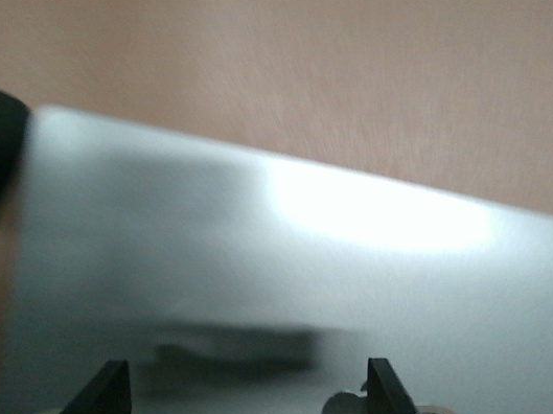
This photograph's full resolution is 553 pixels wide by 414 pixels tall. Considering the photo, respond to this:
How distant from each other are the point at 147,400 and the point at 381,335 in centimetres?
10.7

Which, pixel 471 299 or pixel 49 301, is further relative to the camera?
pixel 471 299

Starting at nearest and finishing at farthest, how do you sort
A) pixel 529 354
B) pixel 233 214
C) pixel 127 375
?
pixel 127 375 → pixel 233 214 → pixel 529 354

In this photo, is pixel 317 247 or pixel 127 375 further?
pixel 317 247

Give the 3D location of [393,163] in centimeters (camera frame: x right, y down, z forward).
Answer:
(5.3, -2.0, 18.3)

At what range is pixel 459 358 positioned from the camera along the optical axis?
0.190 metres

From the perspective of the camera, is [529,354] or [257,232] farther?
[529,354]

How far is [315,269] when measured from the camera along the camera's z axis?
6.95 inches

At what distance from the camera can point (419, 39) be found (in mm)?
179

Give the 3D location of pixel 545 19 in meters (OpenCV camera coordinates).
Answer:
(0.122, -0.086, 0.185)

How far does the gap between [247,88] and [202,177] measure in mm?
42

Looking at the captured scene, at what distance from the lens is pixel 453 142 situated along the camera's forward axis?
0.185 meters

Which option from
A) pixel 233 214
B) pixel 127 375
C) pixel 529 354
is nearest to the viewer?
pixel 127 375

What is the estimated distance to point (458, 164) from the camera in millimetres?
187

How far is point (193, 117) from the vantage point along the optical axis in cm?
17.1

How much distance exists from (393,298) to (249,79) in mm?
115

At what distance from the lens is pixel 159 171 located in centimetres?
16.4

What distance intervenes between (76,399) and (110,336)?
0.165 feet

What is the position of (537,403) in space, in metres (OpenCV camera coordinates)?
(0.130, 0.097, 0.197)

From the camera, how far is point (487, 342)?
191 millimetres

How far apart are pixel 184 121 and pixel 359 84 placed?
7.7 centimetres

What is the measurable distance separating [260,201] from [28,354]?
116 mm

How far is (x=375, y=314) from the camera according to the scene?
0.598 ft
